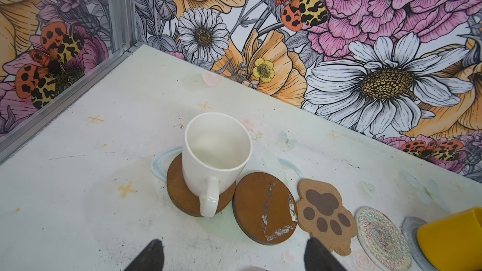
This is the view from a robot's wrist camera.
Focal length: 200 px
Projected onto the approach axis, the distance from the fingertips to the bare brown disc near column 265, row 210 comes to 0.166 m.
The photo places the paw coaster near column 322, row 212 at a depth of 0.341 m.
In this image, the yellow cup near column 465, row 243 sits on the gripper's right.
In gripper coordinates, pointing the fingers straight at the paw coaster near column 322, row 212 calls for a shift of 0.155 m to the right and 0.172 m down.
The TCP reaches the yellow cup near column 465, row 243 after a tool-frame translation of 0.351 m to the right, 0.177 m down and 0.134 m forward.
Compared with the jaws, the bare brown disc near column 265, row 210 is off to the right.
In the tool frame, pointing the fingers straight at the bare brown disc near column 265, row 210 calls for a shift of 0.049 m to the right and 0.142 m down.
